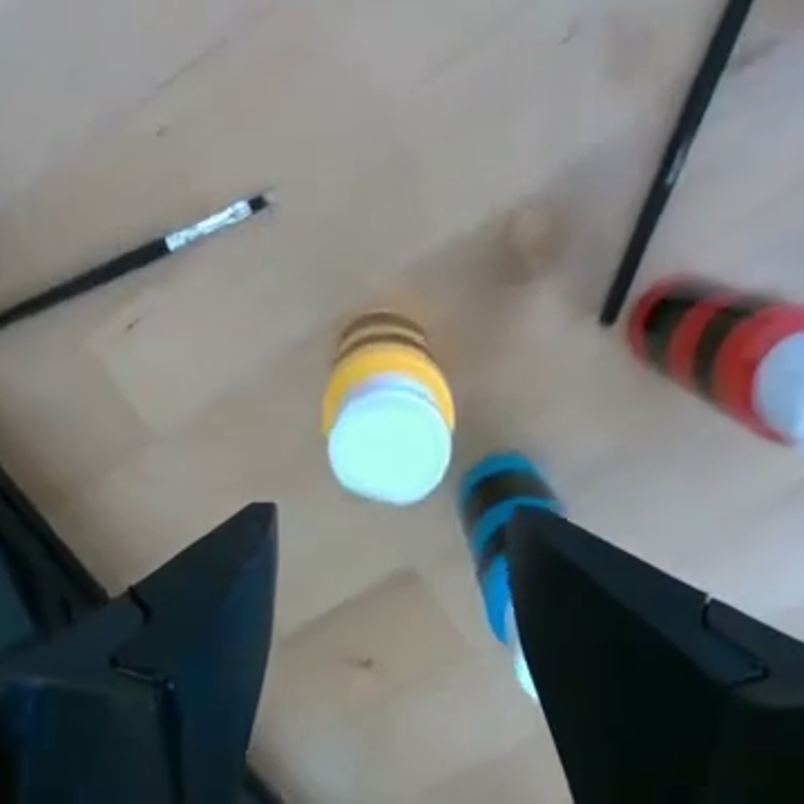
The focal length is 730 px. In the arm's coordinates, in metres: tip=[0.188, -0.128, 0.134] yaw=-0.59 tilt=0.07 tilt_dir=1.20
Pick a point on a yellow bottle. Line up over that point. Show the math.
Yellow bottle: pixel (387, 418)
Going straight down, the gripper lands at: (374, 430)
Gap right in the picture ≈ 0.003 m
Gap up in the picture ≈ 0.002 m
Picture right, in the arm's axes = (cos(yaw), sin(yaw)) = (cos(-0.59), sin(-0.59)) = (0.831, -0.556)
Picture up, in the arm's axes = (-sin(yaw), cos(yaw)) = (0.556, 0.831)
Move = gap right · picture right + gap up · picture up = 0.003 · (0.831, -0.556) + 0.002 · (0.556, 0.831) = (0.004, 0.000) m
Target = tip + move = (0.188, -0.128) + (0.004, 0.000) = (0.192, -0.128) m
Distance to move = √(0.004² + 0.000²) = 0.004 m
Already lined up (within 0.02 m)? 0.004 < 0.02, so yes
